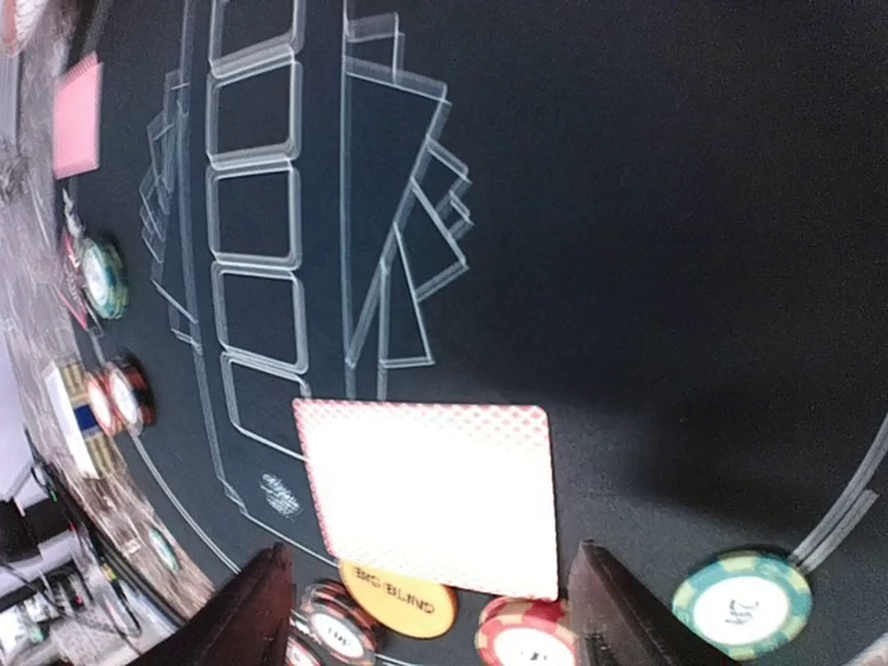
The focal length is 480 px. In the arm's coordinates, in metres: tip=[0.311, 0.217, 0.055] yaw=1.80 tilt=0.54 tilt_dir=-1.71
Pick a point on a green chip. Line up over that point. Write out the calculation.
Green chip: at (744, 602)
Going straight down, the gripper lands at: (502, 489)
Gap right in the picture ≈ 0.075 m
Gap up in the picture ≈ -0.021 m
Picture right, in the arm's axes = (cos(yaw), sin(yaw)) = (cos(1.80), sin(1.80)) = (-0.227, 0.974)
Picture up, in the arm's axes = (-sin(yaw), cos(yaw)) = (-0.974, -0.227)
Move = gap right * picture right + gap up * picture up = 0.075 * (-0.227, 0.974) + (-0.021) * (-0.974, -0.227) = (0.003, 0.078) m
New position = tip + move = (0.311, 0.217) + (0.003, 0.078) = (0.314, 0.295) m
Distance to move = sqrt(0.003^2 + 0.078^2) = 0.078 m
Lined up before moving (within 0.02 m)? 0.078 >= 0.02, so no
